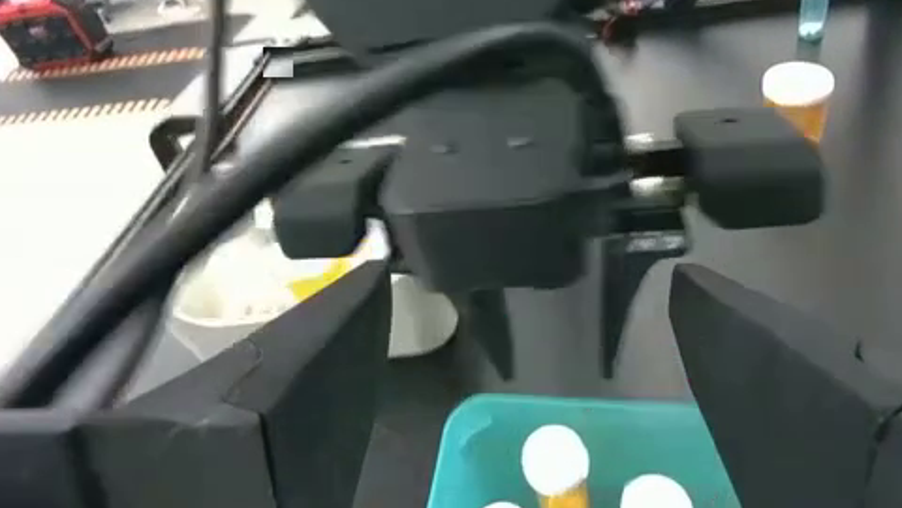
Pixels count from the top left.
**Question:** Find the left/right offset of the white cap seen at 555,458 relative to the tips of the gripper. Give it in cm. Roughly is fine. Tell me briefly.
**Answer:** Looks like 2 cm right.

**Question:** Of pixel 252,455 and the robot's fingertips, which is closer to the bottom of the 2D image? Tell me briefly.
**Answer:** Pixel 252,455 is closer to the bottom edge than the robot's fingertips.

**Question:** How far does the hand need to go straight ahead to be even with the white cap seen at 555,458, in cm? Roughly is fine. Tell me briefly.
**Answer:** Estimated 11 cm.

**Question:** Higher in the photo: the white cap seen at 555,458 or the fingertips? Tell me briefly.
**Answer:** In the photo, the fingertips appear higher than the white cap seen at 555,458.

